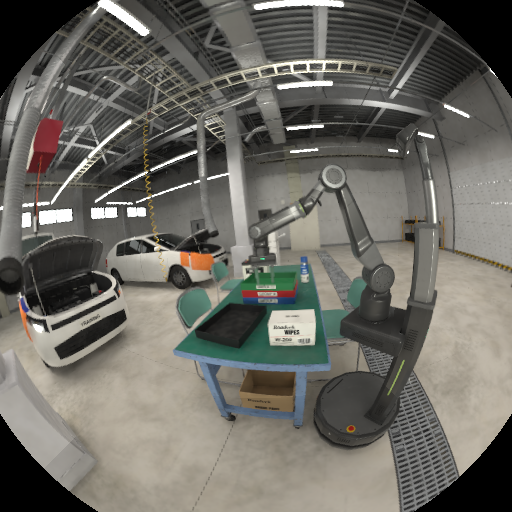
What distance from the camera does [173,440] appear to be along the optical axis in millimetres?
677

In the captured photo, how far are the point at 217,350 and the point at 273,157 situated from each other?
8.785 meters

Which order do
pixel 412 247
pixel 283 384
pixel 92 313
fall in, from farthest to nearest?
pixel 412 247, pixel 92 313, pixel 283 384

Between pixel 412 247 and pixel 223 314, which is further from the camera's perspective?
pixel 412 247

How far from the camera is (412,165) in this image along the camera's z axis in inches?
209.88

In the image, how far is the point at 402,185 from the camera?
6.455 meters

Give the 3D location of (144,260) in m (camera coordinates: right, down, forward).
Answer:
(-2.978, 0.120, 4.211)

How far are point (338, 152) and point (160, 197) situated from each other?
33.408 feet

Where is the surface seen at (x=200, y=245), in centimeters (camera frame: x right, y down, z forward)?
(-164.7, -31.2, 520.1)

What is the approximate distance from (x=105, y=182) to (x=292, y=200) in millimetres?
9450

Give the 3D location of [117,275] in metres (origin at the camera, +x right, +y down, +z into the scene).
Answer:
(-4.545, 0.640, 4.715)

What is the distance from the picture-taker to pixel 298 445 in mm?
654

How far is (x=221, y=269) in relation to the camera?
2803mm

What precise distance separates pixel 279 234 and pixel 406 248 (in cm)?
576.7

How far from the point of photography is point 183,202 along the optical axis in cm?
931.3

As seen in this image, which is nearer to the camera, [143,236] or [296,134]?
[143,236]

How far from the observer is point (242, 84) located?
3.385 metres

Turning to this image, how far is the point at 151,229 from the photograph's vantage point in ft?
32.891

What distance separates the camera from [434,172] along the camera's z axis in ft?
13.054

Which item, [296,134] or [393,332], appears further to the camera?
[296,134]

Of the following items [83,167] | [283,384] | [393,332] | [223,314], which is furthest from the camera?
[83,167]

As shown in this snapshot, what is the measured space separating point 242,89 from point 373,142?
685.3cm

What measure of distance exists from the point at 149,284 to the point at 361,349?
17.837 feet
